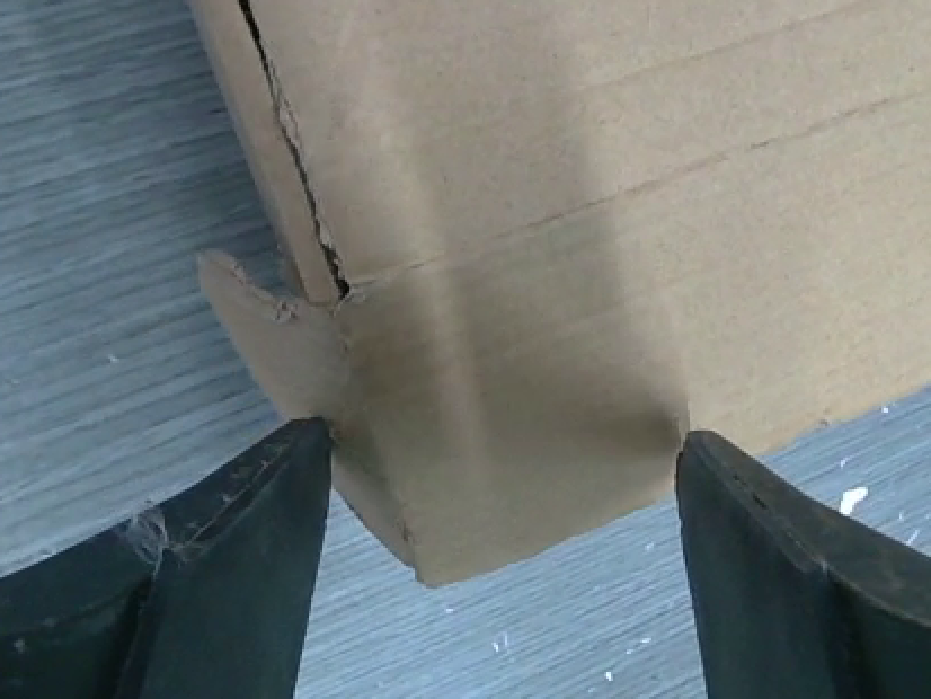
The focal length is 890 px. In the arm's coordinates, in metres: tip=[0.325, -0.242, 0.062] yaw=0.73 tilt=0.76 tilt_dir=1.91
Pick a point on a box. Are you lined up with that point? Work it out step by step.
Box: pixel (666, 113)
Spot straight below the gripper: (494, 433)
Gap right in the image ≈ 0.021 m
Gap up in the image ≈ 0.052 m
Image right, in the arm's axes = (cos(yaw), sin(yaw)) = (cos(0.73), sin(0.73)) = (0.745, 0.667)
Image up, in the arm's axes = (-sin(yaw), cos(yaw)) = (-0.667, 0.745)
Move = gap right · image right + gap up · image up = 0.021 · (0.745, 0.667) + 0.052 · (-0.667, 0.745) = (-0.019, 0.053) m
New position = tip + move = (0.325, -0.242) + (-0.019, 0.053) = (0.306, -0.189) m
Distance to move = √((-0.019)² + 0.053²) = 0.056 m
Lined up (within 0.02 m)? 0.056 ≥ 0.02, so no
